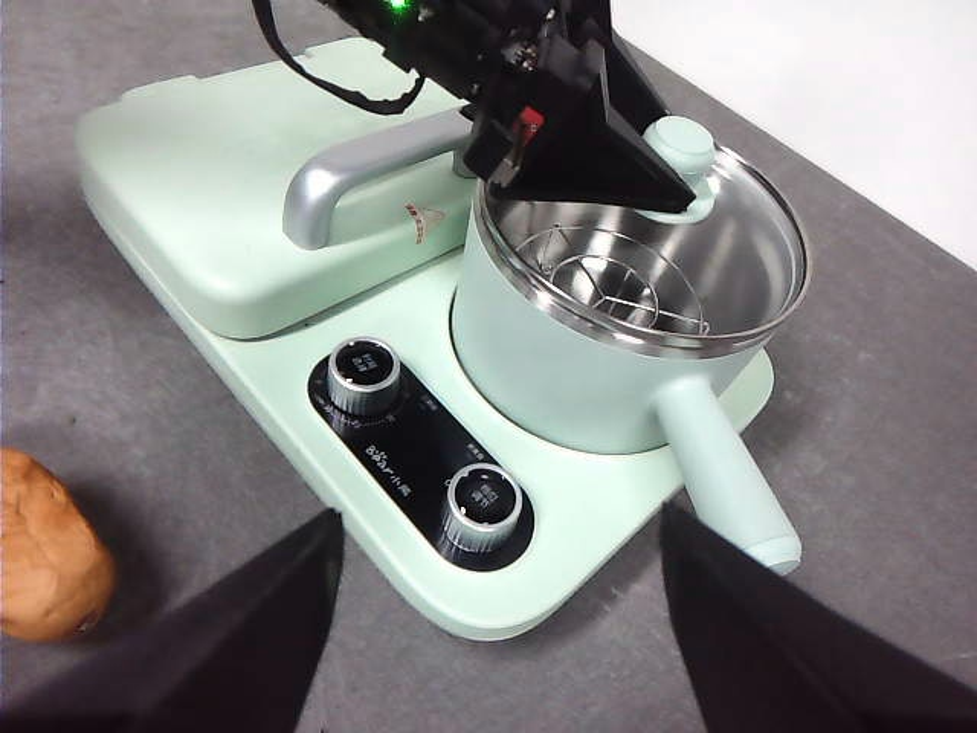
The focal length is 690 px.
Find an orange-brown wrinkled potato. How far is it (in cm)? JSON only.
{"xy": [58, 571], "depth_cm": 26.7}
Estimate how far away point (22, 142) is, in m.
0.464
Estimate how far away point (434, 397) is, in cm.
34.0
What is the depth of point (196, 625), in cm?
8.3
